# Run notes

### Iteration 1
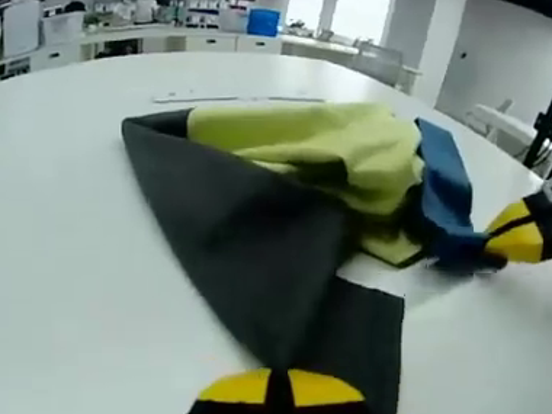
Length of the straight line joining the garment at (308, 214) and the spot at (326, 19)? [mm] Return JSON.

{"answer_mm": 6829}

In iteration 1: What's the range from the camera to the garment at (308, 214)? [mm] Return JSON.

{"answer_mm": 179}

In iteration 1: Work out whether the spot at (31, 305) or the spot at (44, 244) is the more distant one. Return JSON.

{"answer": "spot at (44, 244)"}


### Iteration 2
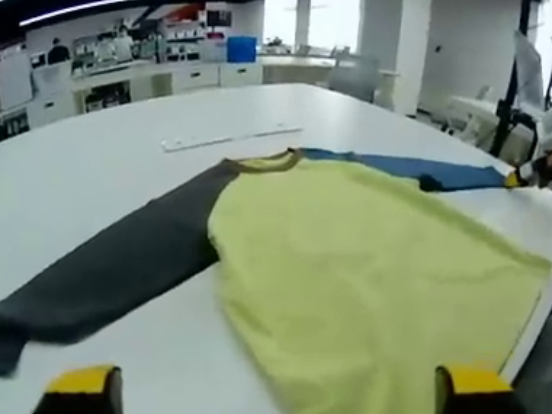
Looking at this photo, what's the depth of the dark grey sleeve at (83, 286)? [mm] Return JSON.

{"answer_mm": 239}

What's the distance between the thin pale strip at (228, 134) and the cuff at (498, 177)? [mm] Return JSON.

{"answer_mm": 587}

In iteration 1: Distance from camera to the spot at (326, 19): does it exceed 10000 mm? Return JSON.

{"answer": false}

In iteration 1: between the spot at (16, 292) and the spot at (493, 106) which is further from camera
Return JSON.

{"answer": "spot at (493, 106)"}


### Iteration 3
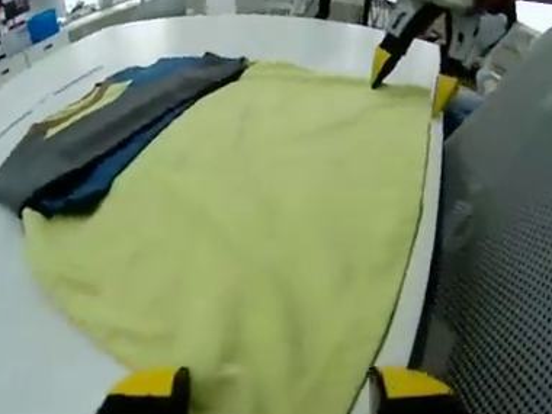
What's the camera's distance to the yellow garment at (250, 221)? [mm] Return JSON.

{"answer_mm": 181}

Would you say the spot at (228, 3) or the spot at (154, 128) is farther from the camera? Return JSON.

{"answer": "spot at (228, 3)"}

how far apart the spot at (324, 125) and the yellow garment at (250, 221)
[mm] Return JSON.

{"answer_mm": 127}


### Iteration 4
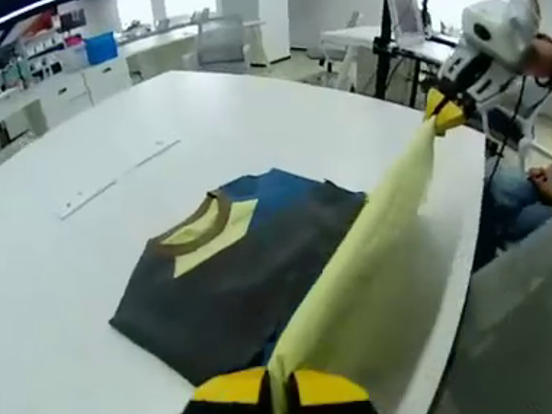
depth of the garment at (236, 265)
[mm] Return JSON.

{"answer_mm": 346}

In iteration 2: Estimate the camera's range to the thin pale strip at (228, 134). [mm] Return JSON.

{"answer_mm": 622}

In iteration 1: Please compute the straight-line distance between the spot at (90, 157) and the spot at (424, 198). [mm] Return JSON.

{"answer_mm": 296}

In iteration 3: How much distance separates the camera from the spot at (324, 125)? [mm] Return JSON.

{"answer_mm": 261}

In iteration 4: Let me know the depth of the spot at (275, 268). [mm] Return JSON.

{"answer_mm": 340}

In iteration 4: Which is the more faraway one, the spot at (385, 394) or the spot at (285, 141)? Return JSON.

{"answer": "spot at (285, 141)"}

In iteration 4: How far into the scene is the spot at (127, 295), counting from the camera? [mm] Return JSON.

{"answer_mm": 317}

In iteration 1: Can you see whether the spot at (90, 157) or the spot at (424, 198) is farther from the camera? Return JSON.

{"answer": "spot at (90, 157)"}

